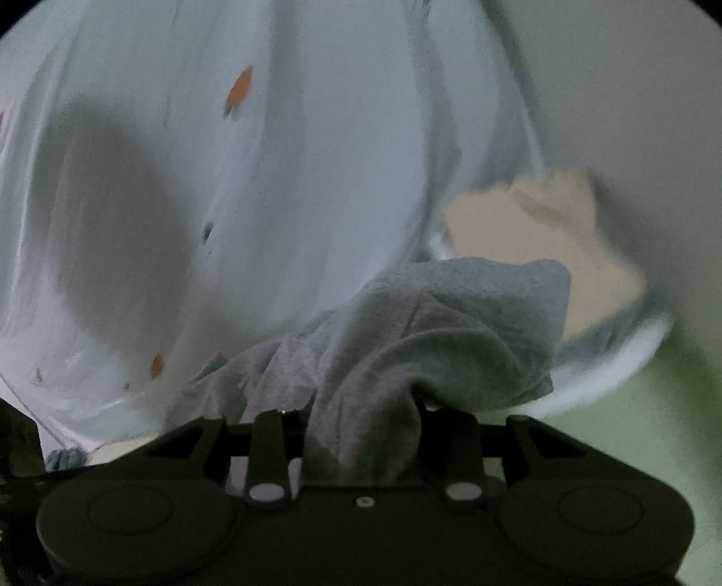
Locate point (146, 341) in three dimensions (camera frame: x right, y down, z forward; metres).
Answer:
(-0.400, 0.049, 0.516)

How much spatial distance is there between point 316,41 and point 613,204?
0.434 meters

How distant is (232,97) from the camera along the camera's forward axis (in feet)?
1.131

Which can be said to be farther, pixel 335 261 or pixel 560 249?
pixel 335 261

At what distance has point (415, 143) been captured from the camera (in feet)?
1.350

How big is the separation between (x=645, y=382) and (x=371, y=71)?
51.7 cm

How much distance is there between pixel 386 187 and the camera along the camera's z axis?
44.4 cm

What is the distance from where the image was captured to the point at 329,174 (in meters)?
0.424

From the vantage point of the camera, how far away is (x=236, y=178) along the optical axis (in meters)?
0.403

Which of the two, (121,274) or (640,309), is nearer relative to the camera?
(640,309)

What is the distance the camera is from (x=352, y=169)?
424mm

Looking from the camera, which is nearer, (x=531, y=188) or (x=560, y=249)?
(x=560, y=249)

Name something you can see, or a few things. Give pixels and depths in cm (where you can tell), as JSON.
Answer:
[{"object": "green mat", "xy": [632, 450], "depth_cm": 25.2}, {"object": "blue cloth", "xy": [63, 457]}]

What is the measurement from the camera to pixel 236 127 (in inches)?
14.45

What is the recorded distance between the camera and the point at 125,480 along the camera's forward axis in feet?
0.160

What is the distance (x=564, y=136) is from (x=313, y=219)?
1.254ft

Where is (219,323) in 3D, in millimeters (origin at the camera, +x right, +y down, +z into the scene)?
(-247, 16, 524)

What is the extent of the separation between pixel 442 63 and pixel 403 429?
0.456 m
